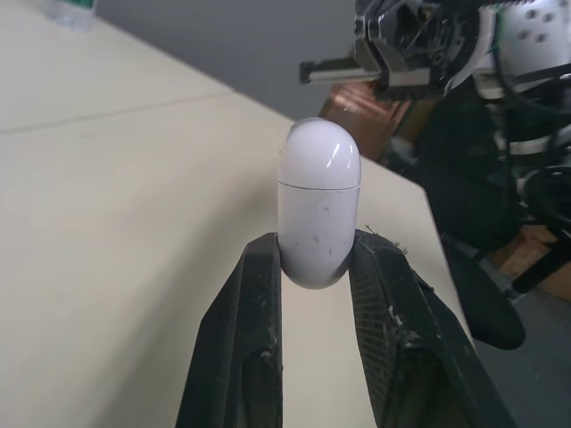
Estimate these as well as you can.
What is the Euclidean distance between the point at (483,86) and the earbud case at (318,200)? Around 25.8 centimeters.
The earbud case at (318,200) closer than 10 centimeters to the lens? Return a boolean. True
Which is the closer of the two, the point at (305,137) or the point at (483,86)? The point at (305,137).
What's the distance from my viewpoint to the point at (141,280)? Around 19.9 centimeters.
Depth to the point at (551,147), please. Around 26.9 centimeters.
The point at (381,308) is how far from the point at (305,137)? Around 4.1 centimeters.
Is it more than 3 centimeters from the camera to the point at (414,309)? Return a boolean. True
